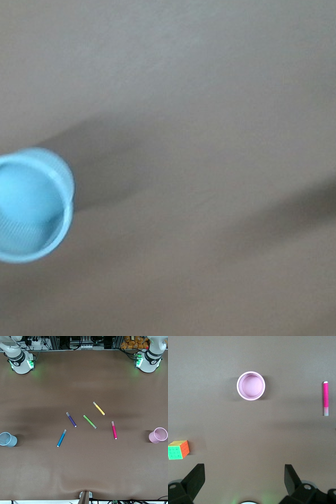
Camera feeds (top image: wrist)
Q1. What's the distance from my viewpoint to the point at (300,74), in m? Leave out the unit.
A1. 0.470

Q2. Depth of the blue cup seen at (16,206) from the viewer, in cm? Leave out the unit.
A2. 43.4

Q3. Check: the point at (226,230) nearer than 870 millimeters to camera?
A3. Yes

